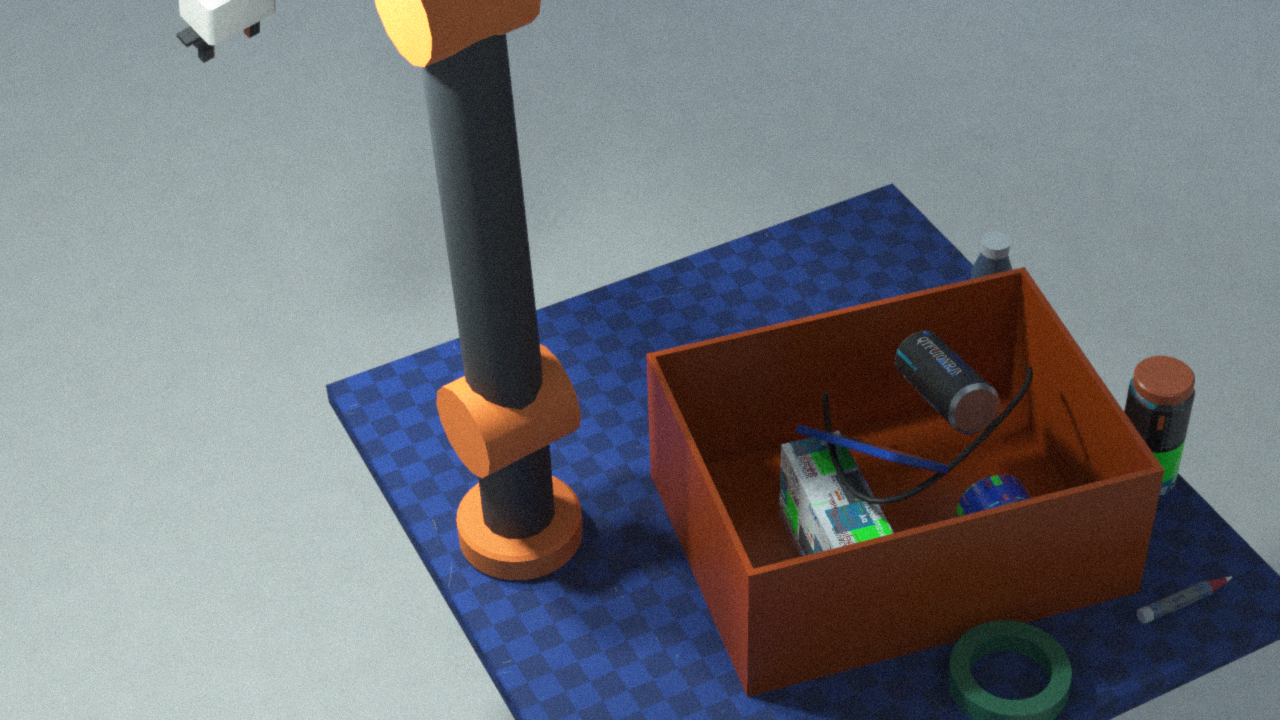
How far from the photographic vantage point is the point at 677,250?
3791mm

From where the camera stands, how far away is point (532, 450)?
6.418 ft

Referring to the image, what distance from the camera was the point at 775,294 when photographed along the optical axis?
7.702 feet

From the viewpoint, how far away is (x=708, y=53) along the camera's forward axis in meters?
4.240

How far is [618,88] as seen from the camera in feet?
13.648

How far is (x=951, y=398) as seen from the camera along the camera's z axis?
1.960 metres

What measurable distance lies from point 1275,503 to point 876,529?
156.7cm

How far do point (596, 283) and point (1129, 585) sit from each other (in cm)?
184.5

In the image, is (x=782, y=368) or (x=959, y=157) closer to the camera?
(x=782, y=368)

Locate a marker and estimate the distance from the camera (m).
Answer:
[1179, 600], 1.991 m

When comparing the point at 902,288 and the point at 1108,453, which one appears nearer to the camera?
the point at 1108,453

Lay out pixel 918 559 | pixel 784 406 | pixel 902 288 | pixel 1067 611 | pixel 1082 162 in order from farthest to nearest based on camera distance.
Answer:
pixel 1082 162
pixel 902 288
pixel 784 406
pixel 1067 611
pixel 918 559

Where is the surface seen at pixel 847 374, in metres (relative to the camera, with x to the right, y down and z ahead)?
(0.211, 0.015, 2.128)

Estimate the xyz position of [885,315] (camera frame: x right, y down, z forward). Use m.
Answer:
(0.245, -0.044, 2.088)

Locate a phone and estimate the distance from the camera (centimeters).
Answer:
[872,449], 190.5 centimeters

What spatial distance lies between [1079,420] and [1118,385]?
1505 mm

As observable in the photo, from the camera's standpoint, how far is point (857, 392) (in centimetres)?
215.1

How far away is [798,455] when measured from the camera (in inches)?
79.47

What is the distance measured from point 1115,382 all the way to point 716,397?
1591mm
